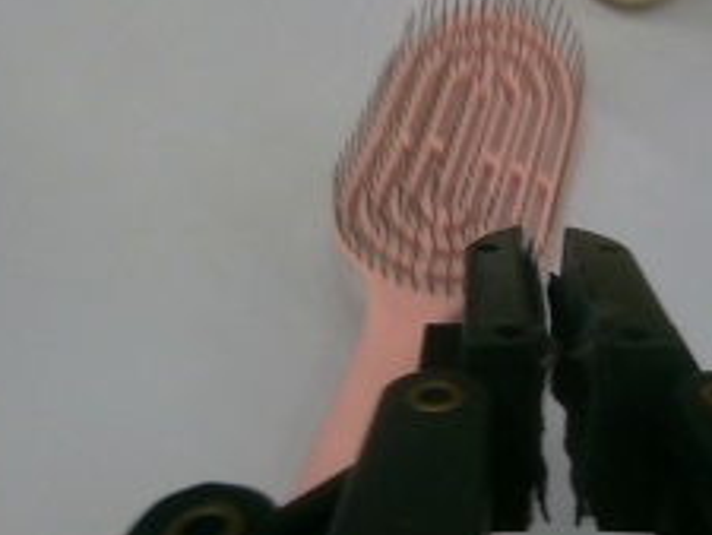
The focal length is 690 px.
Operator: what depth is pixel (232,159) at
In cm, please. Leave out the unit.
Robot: 24.1
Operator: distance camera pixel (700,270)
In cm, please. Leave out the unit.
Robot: 21.4
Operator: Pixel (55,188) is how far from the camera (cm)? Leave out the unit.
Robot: 23.8
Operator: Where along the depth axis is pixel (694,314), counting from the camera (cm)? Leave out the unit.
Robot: 20.6
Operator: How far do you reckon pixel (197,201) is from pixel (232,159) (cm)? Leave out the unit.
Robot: 1.9
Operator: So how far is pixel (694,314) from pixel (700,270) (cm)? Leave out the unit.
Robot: 1.7
